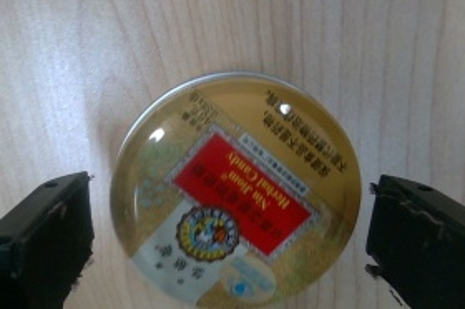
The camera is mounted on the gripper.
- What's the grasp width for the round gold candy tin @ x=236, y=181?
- ~6.1 centimetres
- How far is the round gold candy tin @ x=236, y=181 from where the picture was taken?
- ~9.7 centimetres
